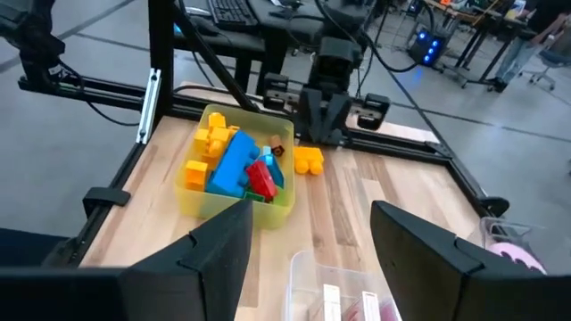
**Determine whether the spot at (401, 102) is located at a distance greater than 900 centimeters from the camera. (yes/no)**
no

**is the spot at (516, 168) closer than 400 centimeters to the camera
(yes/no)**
yes

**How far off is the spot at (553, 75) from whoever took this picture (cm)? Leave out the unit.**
519

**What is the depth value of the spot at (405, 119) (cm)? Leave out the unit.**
313

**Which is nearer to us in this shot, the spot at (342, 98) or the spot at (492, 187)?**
spot at (342, 98)

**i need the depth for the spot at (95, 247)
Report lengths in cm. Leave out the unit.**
39

